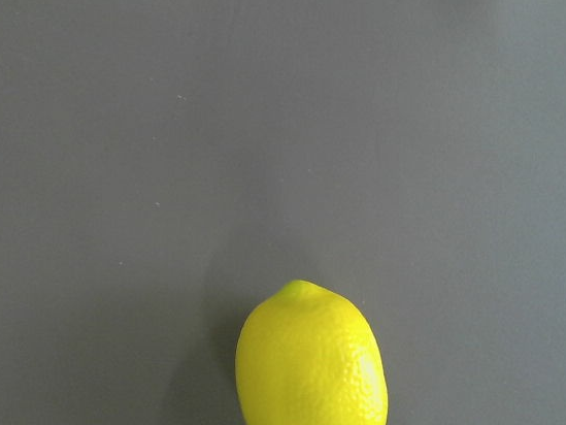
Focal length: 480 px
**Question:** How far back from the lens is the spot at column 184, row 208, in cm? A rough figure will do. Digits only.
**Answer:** 25

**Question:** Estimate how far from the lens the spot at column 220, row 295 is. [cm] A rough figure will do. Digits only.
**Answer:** 25

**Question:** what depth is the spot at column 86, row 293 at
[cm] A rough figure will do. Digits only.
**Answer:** 24

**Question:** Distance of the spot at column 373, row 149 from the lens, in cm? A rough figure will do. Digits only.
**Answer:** 27

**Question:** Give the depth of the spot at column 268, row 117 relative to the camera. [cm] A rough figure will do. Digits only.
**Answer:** 26

